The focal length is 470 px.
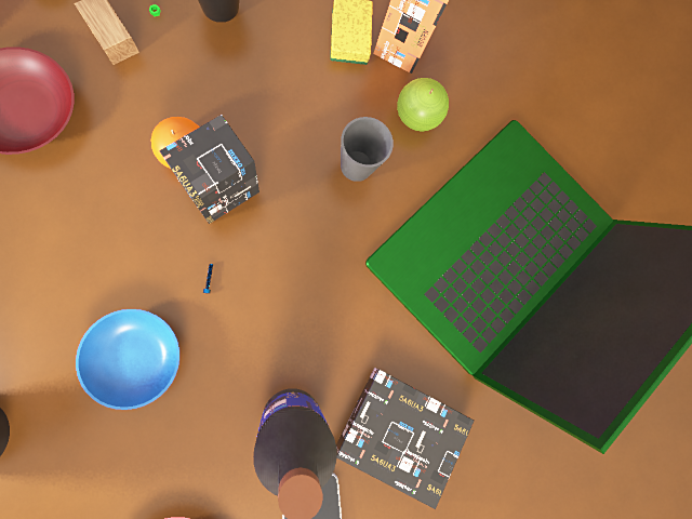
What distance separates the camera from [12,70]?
2.043ft

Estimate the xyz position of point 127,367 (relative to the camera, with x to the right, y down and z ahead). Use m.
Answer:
(-0.274, 0.135, 0.593)

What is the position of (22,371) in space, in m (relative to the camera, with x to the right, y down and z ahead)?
(-0.397, 0.137, 0.580)

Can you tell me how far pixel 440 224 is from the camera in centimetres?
66.8

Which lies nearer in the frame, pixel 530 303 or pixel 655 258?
pixel 655 258

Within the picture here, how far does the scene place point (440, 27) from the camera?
73.0cm

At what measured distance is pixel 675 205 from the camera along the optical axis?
737 millimetres

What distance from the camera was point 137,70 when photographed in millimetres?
656

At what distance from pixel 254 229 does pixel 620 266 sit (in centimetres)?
49.1

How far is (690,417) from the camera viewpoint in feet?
2.254

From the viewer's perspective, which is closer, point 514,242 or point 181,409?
point 181,409

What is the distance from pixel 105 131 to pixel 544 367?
646 mm

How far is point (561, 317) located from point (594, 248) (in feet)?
0.444

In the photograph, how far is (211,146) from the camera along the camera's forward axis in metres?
0.528

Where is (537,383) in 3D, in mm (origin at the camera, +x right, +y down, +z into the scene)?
(230, 148, 567)

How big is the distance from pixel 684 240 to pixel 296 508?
0.570 meters

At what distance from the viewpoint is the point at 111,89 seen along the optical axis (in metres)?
0.648

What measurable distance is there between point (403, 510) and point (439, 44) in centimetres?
66.8

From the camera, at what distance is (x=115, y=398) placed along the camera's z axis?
1.881 feet

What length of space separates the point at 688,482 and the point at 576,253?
35.9 cm
